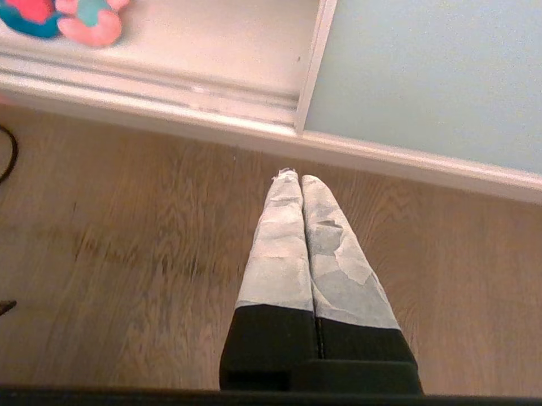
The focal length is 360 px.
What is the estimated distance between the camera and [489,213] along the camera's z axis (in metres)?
0.785

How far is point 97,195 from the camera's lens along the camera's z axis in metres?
0.728

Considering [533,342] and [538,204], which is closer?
[533,342]

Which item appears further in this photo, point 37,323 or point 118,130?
point 118,130

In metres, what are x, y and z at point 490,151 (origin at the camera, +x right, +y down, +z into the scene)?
(0.408, -0.095, 0.674)

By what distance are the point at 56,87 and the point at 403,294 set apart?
0.807 meters

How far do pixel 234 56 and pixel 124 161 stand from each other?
0.321 m

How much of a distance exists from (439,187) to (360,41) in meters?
0.433

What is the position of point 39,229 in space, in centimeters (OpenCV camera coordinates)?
(-44.9, 5.2, 69.5)

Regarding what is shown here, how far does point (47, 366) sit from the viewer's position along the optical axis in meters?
0.615

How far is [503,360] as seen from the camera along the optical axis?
685 mm

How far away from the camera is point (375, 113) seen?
2.056 feet

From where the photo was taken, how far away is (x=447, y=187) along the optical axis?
796 millimetres

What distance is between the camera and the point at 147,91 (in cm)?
73.5

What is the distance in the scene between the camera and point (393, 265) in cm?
72.7

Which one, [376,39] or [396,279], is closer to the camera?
[376,39]

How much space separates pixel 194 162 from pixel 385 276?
0.455 meters
